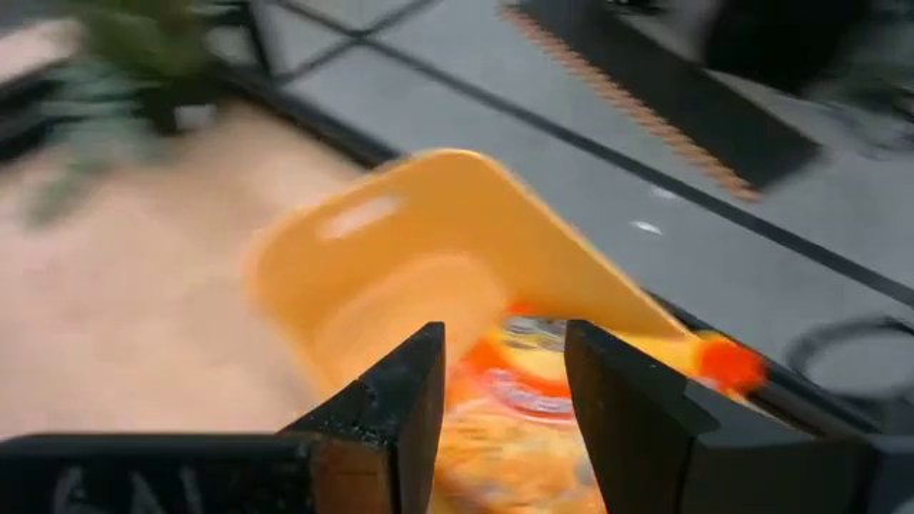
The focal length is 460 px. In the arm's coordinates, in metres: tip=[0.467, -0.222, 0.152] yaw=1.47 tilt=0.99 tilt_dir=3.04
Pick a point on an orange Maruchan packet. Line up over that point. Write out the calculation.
Orange Maruchan packet: at (511, 466)
Going straight down, the gripper lands at: (485, 442)
Error right in the image ≈ 0.009 m
Error up in the image ≈ -0.010 m
Image right, in the arm's axes = (cos(yaw), sin(yaw)) = (cos(1.47), sin(1.47)) = (0.101, 0.995)
Image up, in the arm's axes = (-sin(yaw), cos(yaw)) = (-0.995, 0.101)
Move = error right · image right + error up · image up = 0.009 · (0.101, 0.995) + (-0.010) · (-0.995, 0.101) = (0.011, 0.008) m
New position = tip + move = (0.467, -0.222) + (0.011, 0.008) = (0.478, -0.214) m
Distance to move = √(0.011² + 0.008²) = 0.014 m
Already lined up (within 0.02 m)? 0.014 < 0.02, so yes
